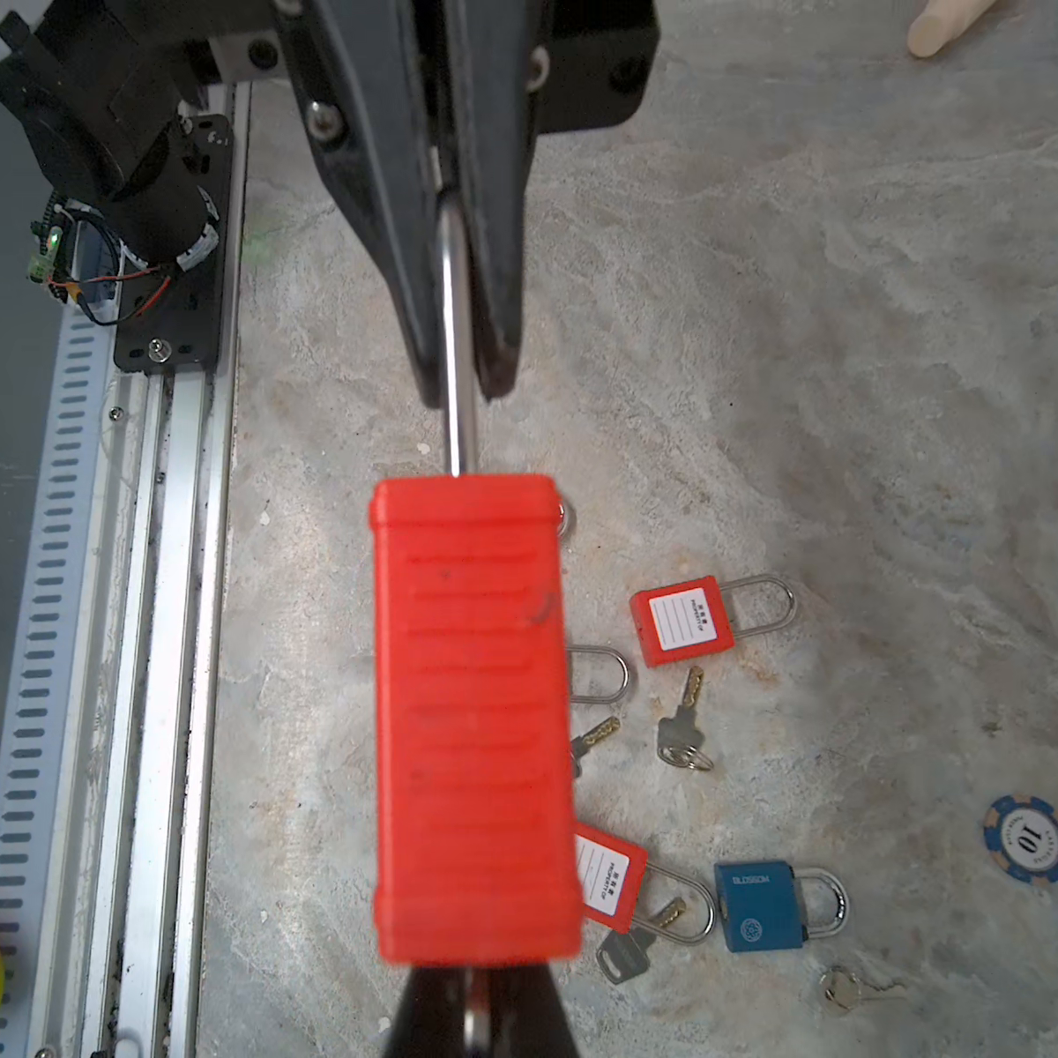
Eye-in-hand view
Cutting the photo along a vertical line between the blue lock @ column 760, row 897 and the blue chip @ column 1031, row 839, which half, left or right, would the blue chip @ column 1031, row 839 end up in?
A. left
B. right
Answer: B
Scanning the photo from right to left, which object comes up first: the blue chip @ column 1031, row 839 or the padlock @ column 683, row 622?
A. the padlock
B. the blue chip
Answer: B
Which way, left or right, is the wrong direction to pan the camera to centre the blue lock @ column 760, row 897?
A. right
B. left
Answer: B
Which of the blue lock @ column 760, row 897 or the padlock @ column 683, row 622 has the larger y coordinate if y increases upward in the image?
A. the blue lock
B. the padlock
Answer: B
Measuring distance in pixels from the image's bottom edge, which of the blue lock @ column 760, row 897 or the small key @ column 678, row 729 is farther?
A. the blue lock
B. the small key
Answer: B
